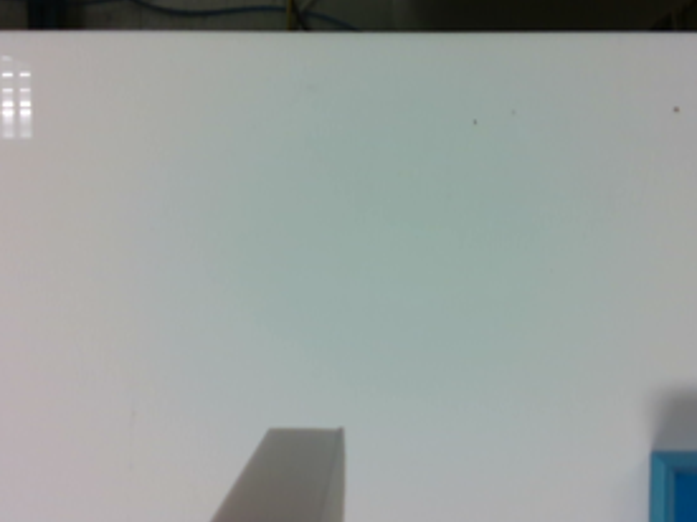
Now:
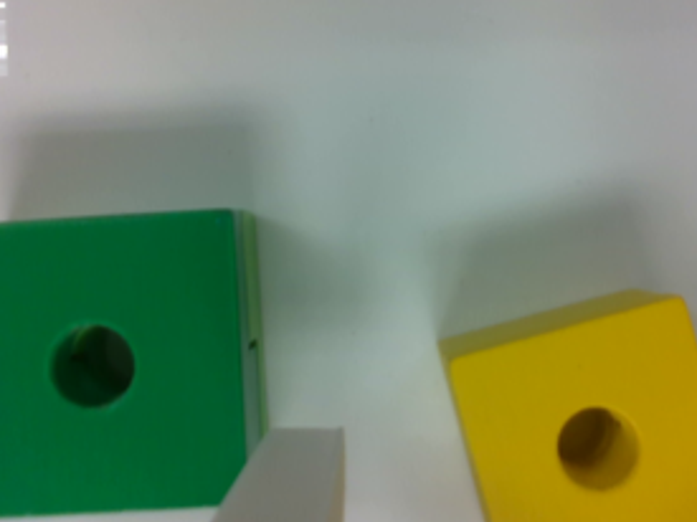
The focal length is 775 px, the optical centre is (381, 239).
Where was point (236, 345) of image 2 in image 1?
out of view
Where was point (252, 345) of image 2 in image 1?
out of view
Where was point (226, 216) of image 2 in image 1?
out of view
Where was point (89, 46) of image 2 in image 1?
[163, 503]
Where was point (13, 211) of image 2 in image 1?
out of view
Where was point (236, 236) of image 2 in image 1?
out of view
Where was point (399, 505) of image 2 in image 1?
out of view
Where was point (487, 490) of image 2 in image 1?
out of view
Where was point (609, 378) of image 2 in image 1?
out of view
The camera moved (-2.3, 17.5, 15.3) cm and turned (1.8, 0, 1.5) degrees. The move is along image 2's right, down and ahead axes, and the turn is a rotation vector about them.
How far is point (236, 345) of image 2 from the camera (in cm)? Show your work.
In image 1: out of view, so can't triangulate
Estimated depth ≈ 15.9 cm
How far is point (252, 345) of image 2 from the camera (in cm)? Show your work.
In image 1: out of view, so can't triangulate
Estimated depth ≈ 17.1 cm
